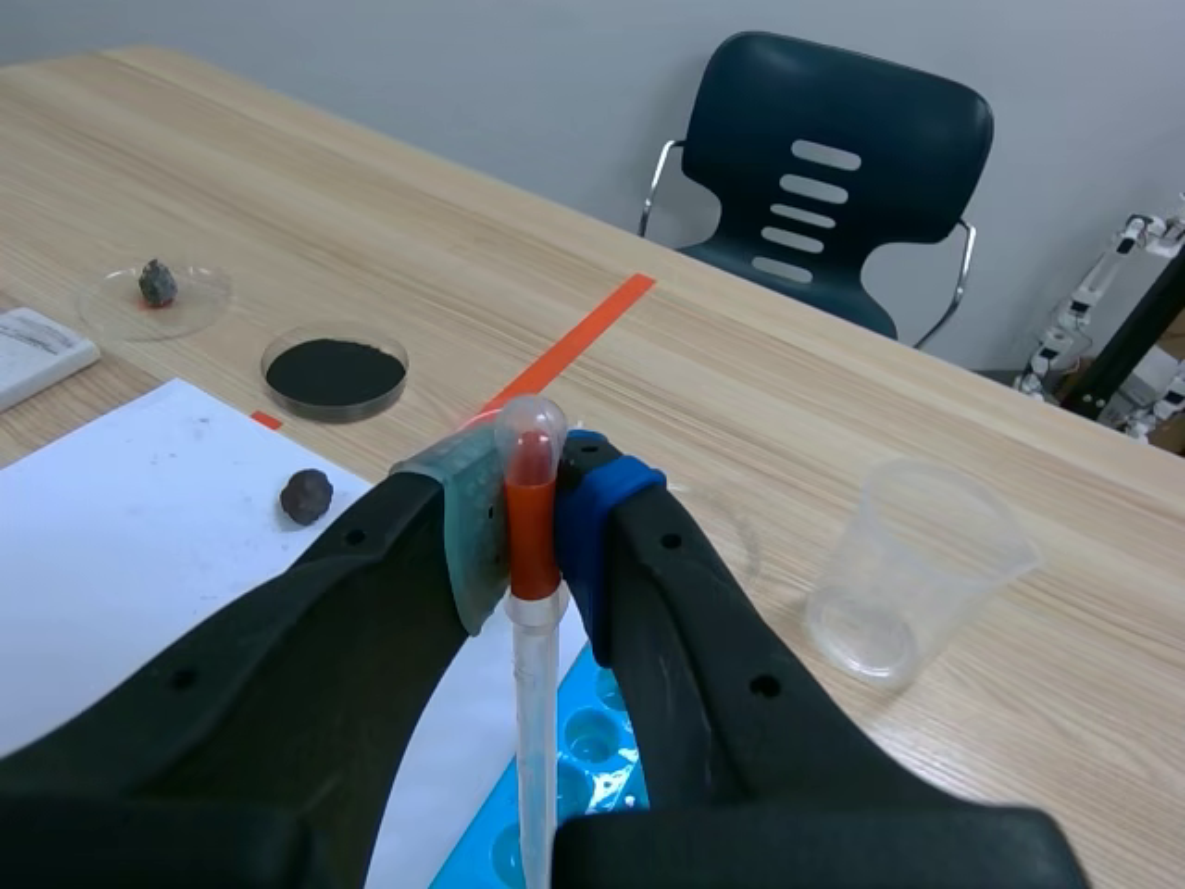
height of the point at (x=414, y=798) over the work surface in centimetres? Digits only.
0.0
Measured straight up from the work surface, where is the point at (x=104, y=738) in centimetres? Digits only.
24.9
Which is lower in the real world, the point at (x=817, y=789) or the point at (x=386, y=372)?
point at (x=386, y=372)
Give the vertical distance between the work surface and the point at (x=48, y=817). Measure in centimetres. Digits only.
25.6
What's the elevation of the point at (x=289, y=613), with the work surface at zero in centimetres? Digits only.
24.6
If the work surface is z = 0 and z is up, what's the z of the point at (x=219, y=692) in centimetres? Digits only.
24.9
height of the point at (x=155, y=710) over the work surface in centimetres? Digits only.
24.8
